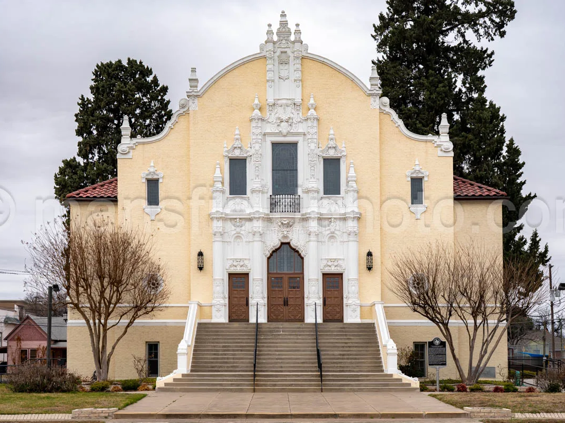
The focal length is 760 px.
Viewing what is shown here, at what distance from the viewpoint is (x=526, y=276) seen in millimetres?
29388

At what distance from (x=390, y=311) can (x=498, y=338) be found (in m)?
4.69

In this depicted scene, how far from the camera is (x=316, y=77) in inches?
1284

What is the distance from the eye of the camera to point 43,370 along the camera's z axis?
2520cm

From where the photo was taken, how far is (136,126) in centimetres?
4498

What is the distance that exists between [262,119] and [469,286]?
11.0m

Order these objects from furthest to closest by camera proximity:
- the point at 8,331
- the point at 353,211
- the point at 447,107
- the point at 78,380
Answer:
1. the point at 8,331
2. the point at 447,107
3. the point at 353,211
4. the point at 78,380

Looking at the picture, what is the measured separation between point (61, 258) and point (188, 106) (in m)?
8.40

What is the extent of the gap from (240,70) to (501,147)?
53.5ft

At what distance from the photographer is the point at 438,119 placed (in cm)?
4345

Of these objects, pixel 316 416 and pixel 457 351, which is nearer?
pixel 316 416

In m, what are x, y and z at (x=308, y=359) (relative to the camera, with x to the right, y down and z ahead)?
(0.95, 5.41, 27.71)

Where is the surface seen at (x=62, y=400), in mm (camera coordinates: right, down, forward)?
(-6364, 5469, 21955)

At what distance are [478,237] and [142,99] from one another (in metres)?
22.6

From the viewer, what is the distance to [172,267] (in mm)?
31978

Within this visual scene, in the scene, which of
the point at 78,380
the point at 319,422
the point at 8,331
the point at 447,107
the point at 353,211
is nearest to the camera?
the point at 319,422

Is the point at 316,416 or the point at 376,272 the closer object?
the point at 316,416

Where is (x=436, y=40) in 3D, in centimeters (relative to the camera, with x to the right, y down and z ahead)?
(914, -1020, 4514)

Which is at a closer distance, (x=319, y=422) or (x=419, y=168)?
(x=319, y=422)

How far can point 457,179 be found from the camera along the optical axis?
1381 inches

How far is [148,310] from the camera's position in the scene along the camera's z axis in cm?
3042

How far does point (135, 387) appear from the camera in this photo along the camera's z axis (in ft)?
86.3

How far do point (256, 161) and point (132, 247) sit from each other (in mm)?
6279
